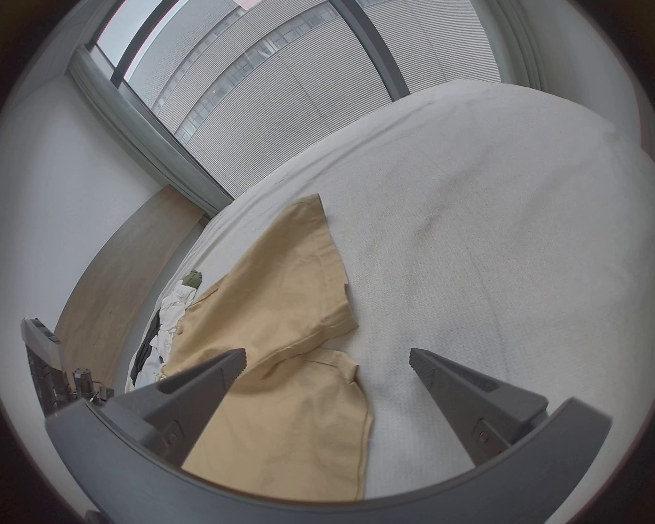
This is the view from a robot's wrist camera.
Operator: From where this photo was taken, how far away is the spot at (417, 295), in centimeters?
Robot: 12.5 cm
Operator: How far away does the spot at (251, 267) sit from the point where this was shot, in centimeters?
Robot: 23.2 cm
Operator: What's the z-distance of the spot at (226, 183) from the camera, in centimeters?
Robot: 118.2 cm
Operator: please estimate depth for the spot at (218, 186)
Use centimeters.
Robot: 115.4 cm
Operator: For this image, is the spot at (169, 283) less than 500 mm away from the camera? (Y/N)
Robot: N
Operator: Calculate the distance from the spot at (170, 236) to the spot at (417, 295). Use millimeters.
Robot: 1418 mm
